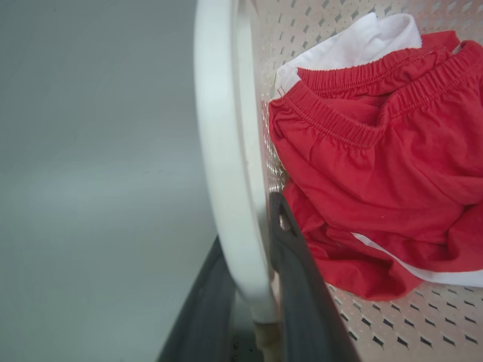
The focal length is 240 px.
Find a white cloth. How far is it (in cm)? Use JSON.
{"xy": [363, 42], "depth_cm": 17.5}
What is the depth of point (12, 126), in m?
0.32
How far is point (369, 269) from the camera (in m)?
0.18
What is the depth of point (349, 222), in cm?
17.3
